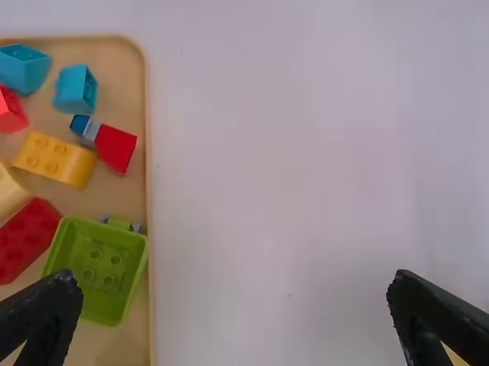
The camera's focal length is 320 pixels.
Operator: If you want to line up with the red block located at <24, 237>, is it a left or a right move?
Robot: The red block located at <24, 237> lies to the gripper's left.
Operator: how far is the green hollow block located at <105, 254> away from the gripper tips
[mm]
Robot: From the fingertips, the distance to the green hollow block located at <105, 254> comes to 185 mm.
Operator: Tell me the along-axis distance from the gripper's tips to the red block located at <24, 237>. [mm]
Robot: The fingertips would come level with the red block located at <24, 237> after a forward move of 131 mm.
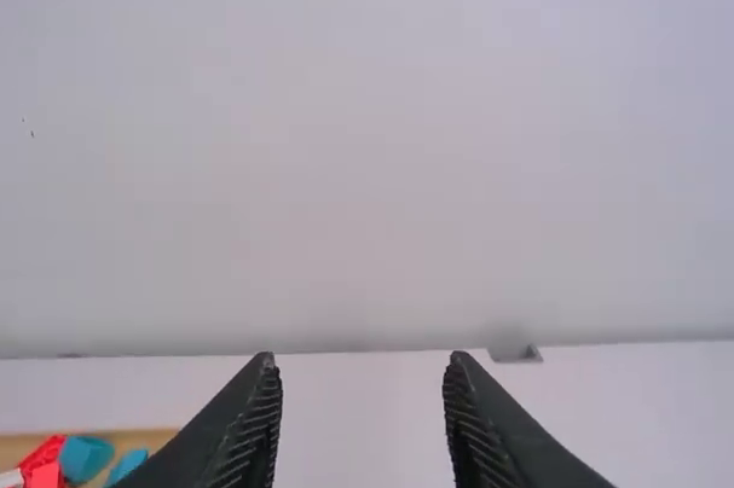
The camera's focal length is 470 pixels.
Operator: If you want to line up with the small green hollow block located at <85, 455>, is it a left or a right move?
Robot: The small green hollow block located at <85, 455> lies to the gripper's left.
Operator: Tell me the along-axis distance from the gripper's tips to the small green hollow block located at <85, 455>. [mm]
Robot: The fingertips would come level with the small green hollow block located at <85, 455> after a forward move of 208 mm.
